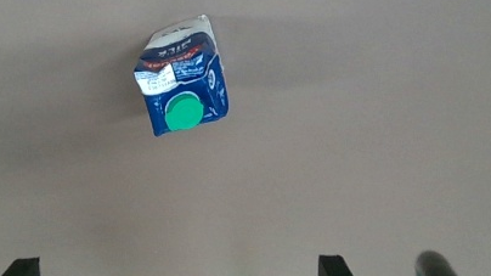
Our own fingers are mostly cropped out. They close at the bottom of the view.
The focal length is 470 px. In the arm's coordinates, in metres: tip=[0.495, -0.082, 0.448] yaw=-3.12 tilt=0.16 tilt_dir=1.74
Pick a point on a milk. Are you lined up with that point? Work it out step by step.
Milk: at (180, 91)
Spot straight below the gripper: (188, 84)
Gap right in the picture ≈ -0.007 m
Gap up in the picture ≈ -0.008 m
Picture right, in the arm's axes = (cos(yaw), sin(yaw)) = (cos(-3.12), sin(-3.12)) = (-1.000, -0.022)
Picture up, in the arm's axes = (-sin(yaw), cos(yaw)) = (0.022, -1.000)
Move = gap right × picture right + gap up × picture up = -0.007 × (-1.000, -0.022) + (-0.008) × (0.022, -1.000) = (0.007, 0.008) m
Goal = tip + move = (0.495, -0.082) + (0.007, 0.008) = (0.502, -0.074) m
Length of the move = √(0.007² + 0.008²) = 0.011 m
Lined up (within 0.02 m)? 0.011 < 0.02, so yes
